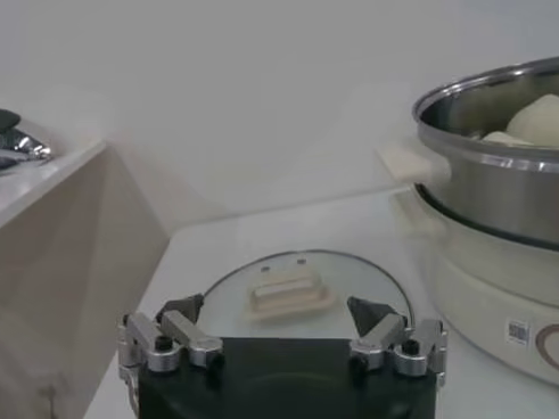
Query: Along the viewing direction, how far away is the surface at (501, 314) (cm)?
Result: 32.8 cm.
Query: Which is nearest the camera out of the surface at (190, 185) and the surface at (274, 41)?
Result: It looks like the surface at (274, 41) is nearer.
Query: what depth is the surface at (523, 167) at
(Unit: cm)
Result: Looks like 25.6 cm.
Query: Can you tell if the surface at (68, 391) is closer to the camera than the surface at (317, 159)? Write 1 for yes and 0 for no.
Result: 0
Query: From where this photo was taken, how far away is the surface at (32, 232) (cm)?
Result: Somewhere near 76.8 cm.
